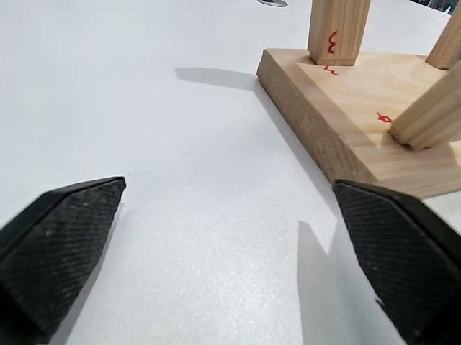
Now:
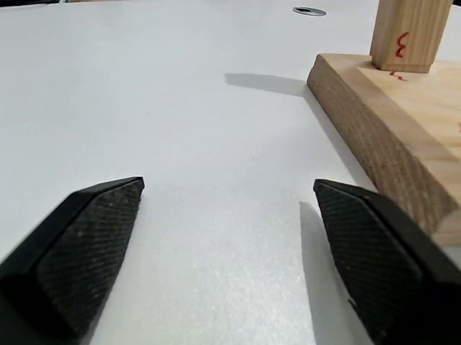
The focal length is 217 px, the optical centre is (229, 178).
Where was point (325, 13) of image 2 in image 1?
[286, 4]
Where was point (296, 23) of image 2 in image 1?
[260, 13]
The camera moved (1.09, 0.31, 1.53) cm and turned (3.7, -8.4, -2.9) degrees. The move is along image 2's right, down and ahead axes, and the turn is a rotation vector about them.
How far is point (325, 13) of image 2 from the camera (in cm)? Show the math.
In image 1: (286, 4)
Lens distortion: small
Corrected for the turn = (286, 4) rotated by (-3.7, 8.4, 2.9) degrees = (327, 21)
Disparity in y = 21 - 13 = 8 px, too small to triangulate
Depth by eye: about 39.8 cm
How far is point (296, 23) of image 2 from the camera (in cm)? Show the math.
In image 1: (260, 13)
Lens distortion: small
Corrected for the turn = (260, 13) rotated by (-3.7, 8.4, 2.9) degrees = (299, 32)
Disparity in y = 32 - 23 = 9 px, too small to triangulate
Depth by eye: about 33.8 cm
